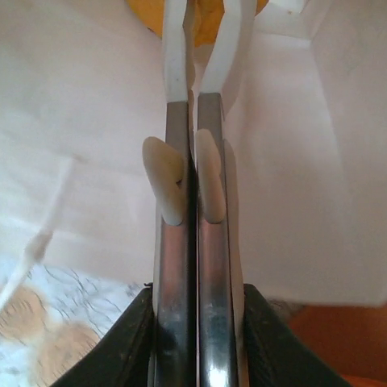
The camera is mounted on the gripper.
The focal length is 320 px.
Q: Depth estimate for the point at (234, 132), please.
1. 23.0 centimetres 2. 14.1 centimetres
A: 1.
Q: What distance separates the bag located at (334, 161) from the point at (337, 214)?
1. 4.3 centimetres 2. 14.3 centimetres 3. 7.8 centimetres
A: 1.
Q: Looking at this photo, what's the depth of the bag located at (334, 161)?
1. 11.4 centimetres 2. 25.0 centimetres
A: 2.
